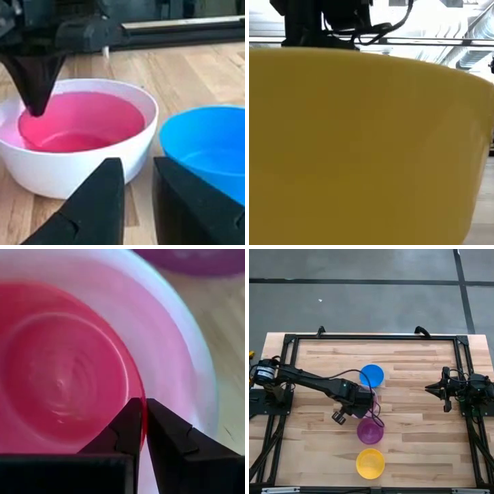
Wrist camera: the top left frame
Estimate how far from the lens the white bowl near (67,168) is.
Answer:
33.0cm
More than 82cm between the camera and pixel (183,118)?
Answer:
no
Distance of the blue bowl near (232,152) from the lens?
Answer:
42.3cm
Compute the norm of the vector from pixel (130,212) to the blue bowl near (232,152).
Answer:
12.7cm
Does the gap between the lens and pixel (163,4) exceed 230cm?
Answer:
yes
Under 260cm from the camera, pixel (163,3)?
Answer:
no
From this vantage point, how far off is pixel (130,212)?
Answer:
36.0cm
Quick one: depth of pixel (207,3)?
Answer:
342.7cm
